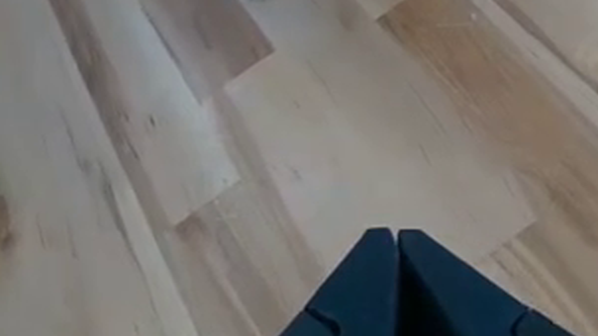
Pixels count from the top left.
Question: Where along the depth axis is point [147, 269], counting from the camera? Round it. Use a full sentence.
Answer: Along the camera's viewing axis, point [147, 269] is 27 centimeters out.

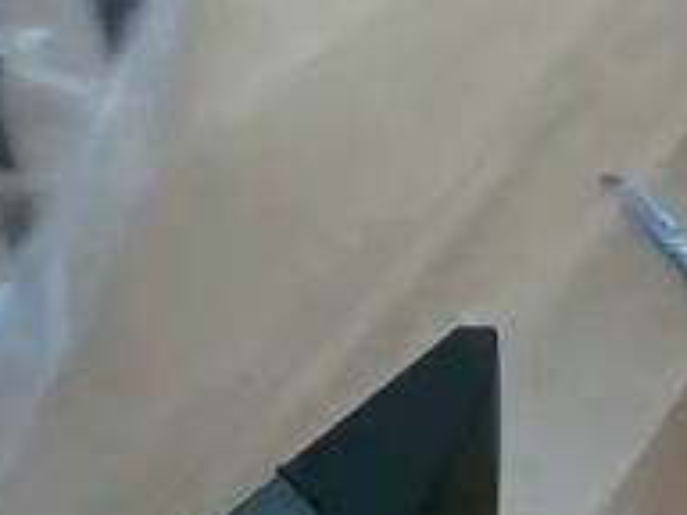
Question: Where along the depth axis is point [524, 216], counting from the camera? Round it. Use a full sentence.
Answer: Along the camera's viewing axis, point [524, 216] is 31 centimeters out.

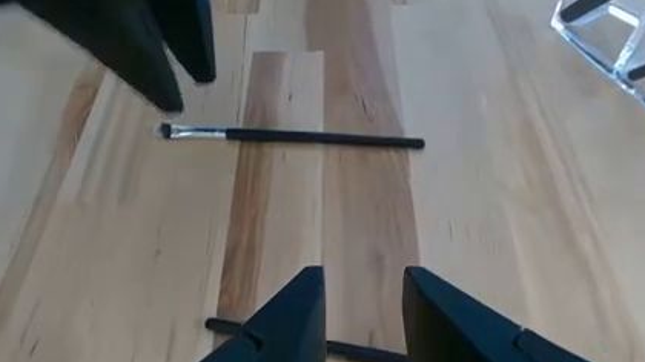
Question: Where along the depth axis is point [547, 167], counting from the camera? Round it. Use a full sentence.
Answer: Along the camera's viewing axis, point [547, 167] is 25 centimeters out.

